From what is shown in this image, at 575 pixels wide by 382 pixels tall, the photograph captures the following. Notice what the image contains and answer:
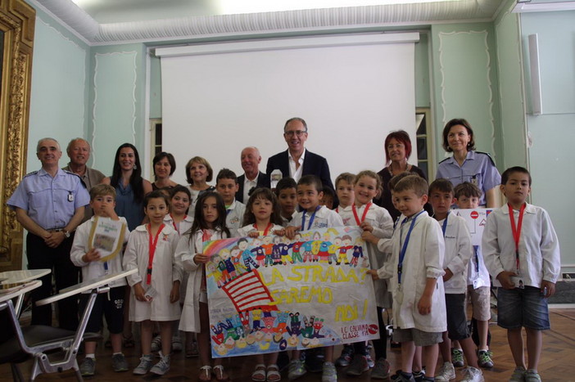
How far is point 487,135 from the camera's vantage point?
6180mm

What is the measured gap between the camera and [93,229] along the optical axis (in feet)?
9.93

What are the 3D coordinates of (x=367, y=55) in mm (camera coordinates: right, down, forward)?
(1186, -2020, 6457)

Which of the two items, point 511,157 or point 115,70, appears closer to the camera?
point 511,157

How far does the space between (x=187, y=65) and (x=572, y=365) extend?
20.1 feet

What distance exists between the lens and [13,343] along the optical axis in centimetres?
199

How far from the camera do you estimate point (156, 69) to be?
23.0 feet

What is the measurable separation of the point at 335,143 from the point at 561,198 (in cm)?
297

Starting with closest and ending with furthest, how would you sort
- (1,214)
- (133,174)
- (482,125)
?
(133,174)
(1,214)
(482,125)

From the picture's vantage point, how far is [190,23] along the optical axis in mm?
6504

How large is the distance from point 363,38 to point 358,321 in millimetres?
4917

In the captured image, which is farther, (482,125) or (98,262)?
(482,125)

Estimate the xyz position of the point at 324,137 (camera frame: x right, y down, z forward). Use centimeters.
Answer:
(56, -81, 648)

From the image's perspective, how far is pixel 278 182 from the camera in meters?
3.10

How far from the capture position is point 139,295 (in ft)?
9.43

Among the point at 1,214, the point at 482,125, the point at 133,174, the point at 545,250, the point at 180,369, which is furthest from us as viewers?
the point at 482,125

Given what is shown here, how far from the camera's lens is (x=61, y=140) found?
616 centimetres

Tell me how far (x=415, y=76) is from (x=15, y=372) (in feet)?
19.8

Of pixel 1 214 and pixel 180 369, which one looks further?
pixel 1 214

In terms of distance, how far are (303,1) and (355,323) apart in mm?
5367

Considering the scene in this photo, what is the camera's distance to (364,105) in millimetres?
6430

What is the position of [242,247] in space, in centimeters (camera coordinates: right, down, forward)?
(-28, 36, 273)

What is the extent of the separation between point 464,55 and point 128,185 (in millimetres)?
5021
